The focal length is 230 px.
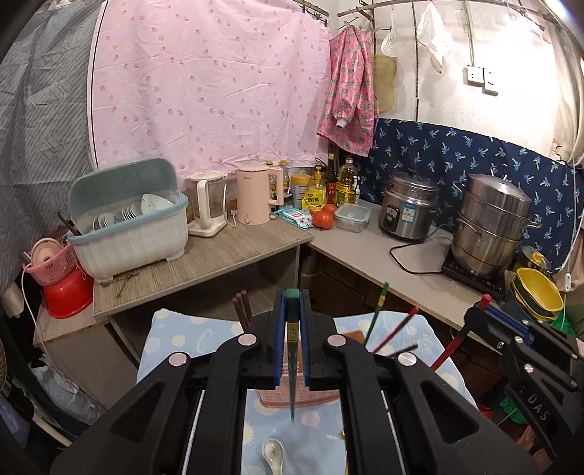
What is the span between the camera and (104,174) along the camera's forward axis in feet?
1.696

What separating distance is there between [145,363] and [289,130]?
116.5 cm

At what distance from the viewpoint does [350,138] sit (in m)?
1.196

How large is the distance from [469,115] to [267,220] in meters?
1.163

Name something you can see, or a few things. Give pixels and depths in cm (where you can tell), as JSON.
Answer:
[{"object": "rice cooker", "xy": [410, 207], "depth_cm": 82.9}, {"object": "green chopstick", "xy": [292, 370]}, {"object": "pink utensil caddy", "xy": [280, 397], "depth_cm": 33.1}, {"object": "dish rack", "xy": [124, 222], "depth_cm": 50.2}, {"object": "steel steamer pot", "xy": [491, 229]}, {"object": "blue spotted tablecloth", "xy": [172, 340], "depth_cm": 44.8}]

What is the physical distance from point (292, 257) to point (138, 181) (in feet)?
2.265

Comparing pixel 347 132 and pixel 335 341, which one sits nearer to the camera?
pixel 335 341

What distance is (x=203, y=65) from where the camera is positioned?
0.657m

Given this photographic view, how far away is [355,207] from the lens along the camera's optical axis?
1.068 meters

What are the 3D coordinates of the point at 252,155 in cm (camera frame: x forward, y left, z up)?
(101.2, 18.6, 38.4)

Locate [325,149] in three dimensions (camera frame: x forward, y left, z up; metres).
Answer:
(1.248, -0.194, 0.512)

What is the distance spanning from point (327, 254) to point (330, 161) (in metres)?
0.594

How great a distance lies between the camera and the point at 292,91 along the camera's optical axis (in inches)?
39.90

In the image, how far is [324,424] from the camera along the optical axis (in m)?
0.315

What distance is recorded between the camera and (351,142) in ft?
3.953

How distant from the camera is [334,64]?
0.990 meters

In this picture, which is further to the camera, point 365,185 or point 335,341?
point 365,185

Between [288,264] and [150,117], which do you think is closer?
[150,117]
